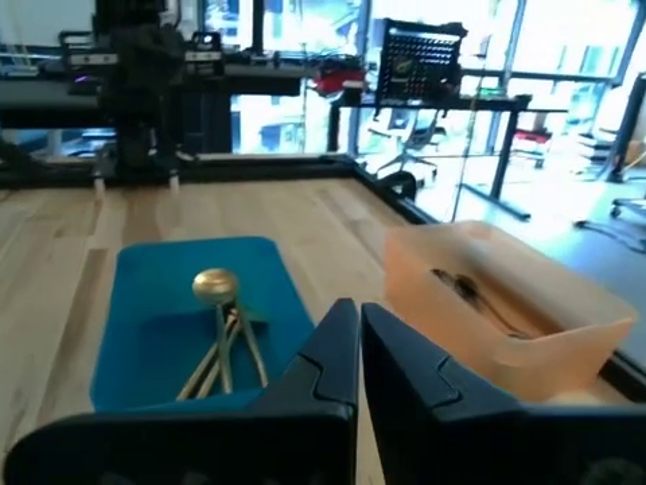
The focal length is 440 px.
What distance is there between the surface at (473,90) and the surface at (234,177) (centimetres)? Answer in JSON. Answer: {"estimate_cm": 232}
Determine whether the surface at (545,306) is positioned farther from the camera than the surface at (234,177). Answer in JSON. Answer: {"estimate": false}
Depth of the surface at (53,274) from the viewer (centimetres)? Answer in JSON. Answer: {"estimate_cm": 43}
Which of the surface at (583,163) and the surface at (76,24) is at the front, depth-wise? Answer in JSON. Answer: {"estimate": "surface at (76,24)"}
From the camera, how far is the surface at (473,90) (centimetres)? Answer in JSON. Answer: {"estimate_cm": 264}
